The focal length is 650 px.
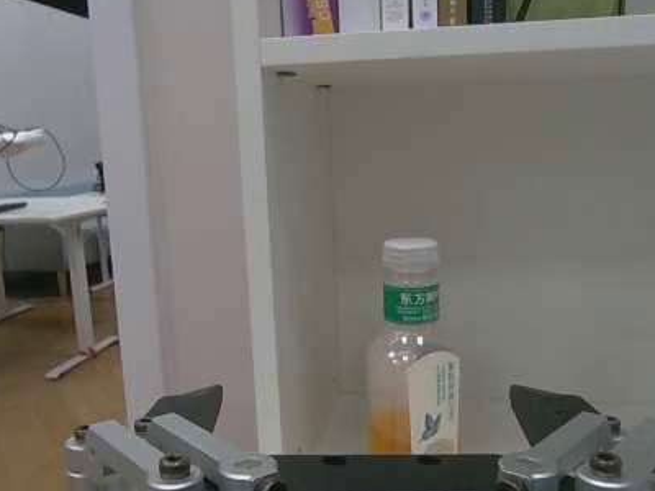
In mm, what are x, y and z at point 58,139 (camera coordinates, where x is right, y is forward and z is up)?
(-2037, 4880, 800)

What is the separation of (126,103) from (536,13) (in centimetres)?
43.2

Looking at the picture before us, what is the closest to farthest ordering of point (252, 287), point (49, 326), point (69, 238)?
point (252, 287), point (69, 238), point (49, 326)

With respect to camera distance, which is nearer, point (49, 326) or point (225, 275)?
point (225, 275)

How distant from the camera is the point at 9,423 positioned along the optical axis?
7.875ft

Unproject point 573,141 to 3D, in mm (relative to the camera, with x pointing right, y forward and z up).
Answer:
(238, 620, 101)

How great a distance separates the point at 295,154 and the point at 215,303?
27.5cm

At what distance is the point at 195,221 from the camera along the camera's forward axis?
2.365ft

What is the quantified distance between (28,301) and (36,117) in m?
1.46

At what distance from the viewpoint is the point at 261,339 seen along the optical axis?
17.94 inches

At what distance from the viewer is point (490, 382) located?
0.68m

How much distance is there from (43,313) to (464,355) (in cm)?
366.5

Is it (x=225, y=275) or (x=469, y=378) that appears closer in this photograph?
(x=469, y=378)

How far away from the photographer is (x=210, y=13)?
677 millimetres

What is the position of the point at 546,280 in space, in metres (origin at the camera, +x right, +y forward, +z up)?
(0.220, 0.648, -0.035)

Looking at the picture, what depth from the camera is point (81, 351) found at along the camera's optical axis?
303.6 centimetres

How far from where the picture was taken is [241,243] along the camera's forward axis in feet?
2.35

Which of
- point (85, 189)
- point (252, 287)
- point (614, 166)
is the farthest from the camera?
point (85, 189)

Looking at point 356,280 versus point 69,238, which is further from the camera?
point 69,238

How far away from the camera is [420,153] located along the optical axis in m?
0.65

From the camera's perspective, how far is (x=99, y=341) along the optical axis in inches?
126.37

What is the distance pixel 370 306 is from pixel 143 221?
27.0 centimetres

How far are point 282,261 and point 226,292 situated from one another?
267 millimetres
